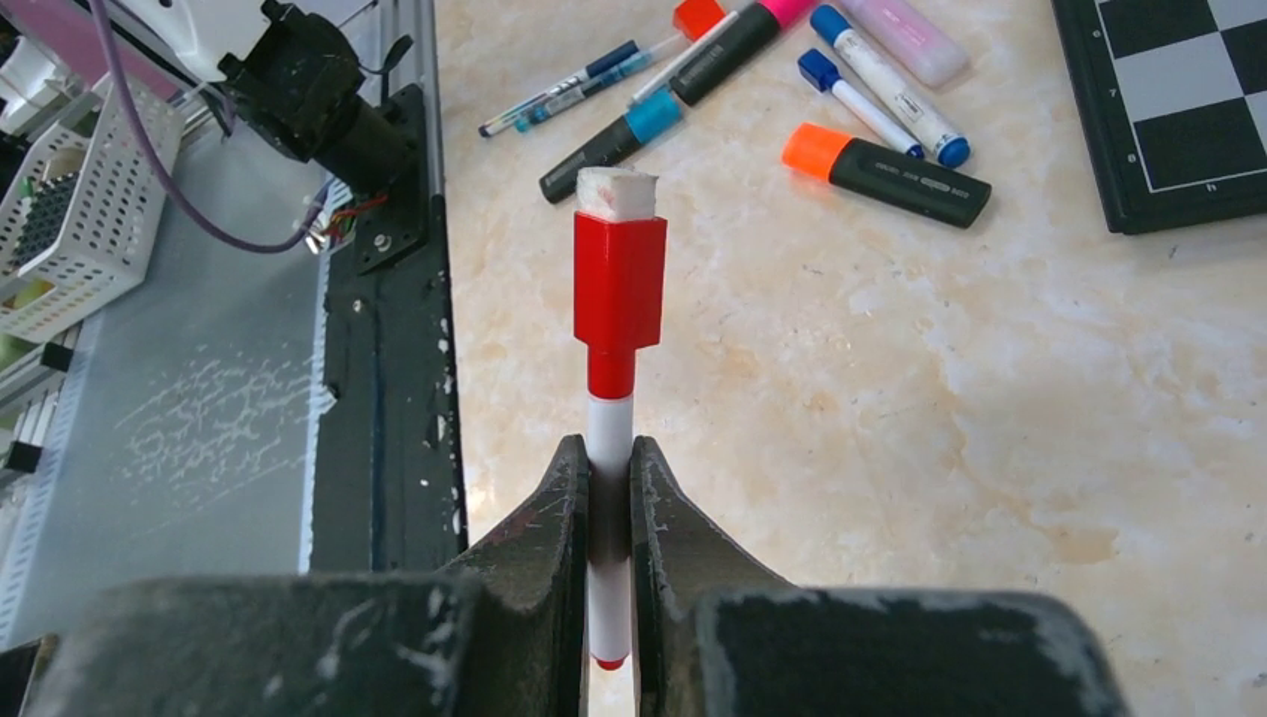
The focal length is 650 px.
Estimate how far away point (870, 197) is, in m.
0.330
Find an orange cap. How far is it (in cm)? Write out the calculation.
Pixel: (816, 142)
Edges: (806, 172), (824, 127)
Apparent size = √((824 - 806)² + (172 - 127)²) = 48 px
Physical size ≈ 2.5 cm
Depth = focal length · physical size / apparent size = 650 · 2.5 / 48 = 33.9 cm
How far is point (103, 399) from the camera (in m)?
0.630
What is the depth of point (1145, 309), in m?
0.255
